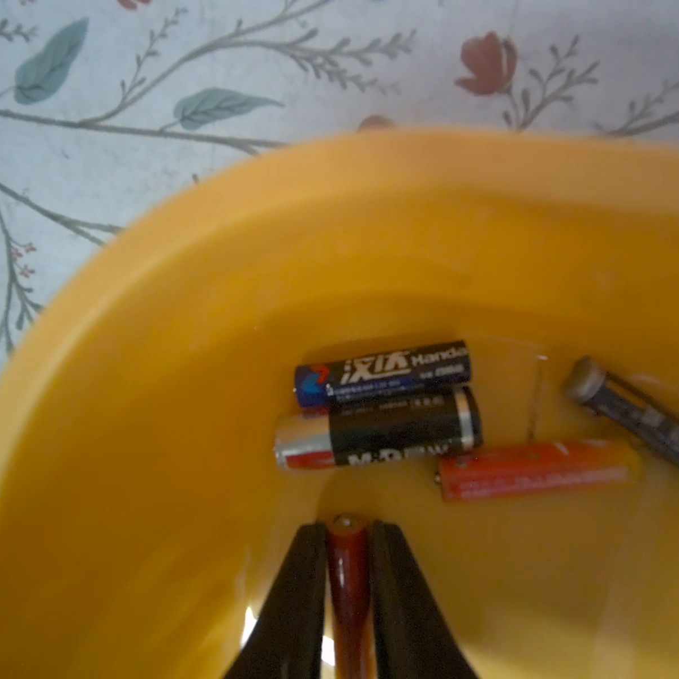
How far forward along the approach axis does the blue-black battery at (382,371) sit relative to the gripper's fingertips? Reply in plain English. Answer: In the pointing direction, the distance still to close between the jaws and the blue-black battery at (382,371) is 0.6 inches.
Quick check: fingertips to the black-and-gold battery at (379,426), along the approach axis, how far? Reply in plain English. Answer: The axial distance from the jaws to the black-and-gold battery at (379,426) is 0.3 inches.
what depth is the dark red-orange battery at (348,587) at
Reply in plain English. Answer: Relative to the camera, the dark red-orange battery at (348,587) sits at a depth of 3.1 inches.
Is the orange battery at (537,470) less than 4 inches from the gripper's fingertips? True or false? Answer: True
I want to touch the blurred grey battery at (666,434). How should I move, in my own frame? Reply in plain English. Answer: The end effector reaches the blurred grey battery at (666,434) with its fingertips after moving 2.9 inches to the right, 1.1 inches up and 0.3 inches forward.
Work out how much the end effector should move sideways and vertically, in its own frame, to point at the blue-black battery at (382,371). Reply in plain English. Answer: To line the gripper up with the blue-black battery at (382,371) in its own frame, it should move 0.3 inches to the right and 1.5 inches up.
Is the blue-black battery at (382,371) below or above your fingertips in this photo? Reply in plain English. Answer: The blue-black battery at (382,371) appears above the fingertips in the photo.
